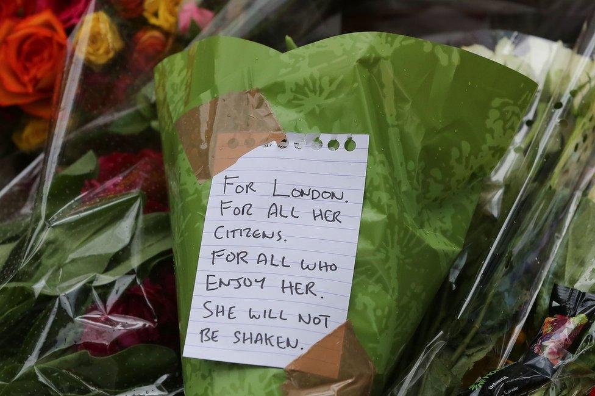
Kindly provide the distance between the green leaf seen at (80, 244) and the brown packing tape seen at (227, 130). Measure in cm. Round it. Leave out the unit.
11
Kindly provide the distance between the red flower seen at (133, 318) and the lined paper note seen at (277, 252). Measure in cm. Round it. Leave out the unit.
10
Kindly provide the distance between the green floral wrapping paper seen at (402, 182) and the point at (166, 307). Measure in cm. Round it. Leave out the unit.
15
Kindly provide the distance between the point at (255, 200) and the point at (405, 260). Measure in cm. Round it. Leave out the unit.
8
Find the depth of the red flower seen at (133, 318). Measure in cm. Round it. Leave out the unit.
51
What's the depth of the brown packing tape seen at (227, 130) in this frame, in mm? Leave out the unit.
479
